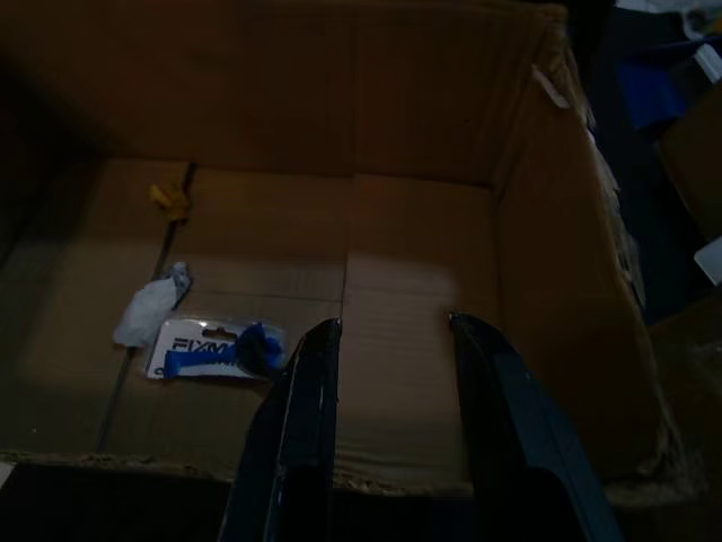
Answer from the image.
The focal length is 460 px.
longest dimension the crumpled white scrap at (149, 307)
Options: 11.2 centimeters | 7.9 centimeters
7.9 centimeters
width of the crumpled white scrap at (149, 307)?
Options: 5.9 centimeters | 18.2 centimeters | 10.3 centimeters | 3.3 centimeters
3.3 centimeters
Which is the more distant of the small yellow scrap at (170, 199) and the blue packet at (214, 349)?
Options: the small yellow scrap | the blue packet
the small yellow scrap
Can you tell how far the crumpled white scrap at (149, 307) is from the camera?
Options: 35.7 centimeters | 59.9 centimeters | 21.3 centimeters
35.7 centimeters
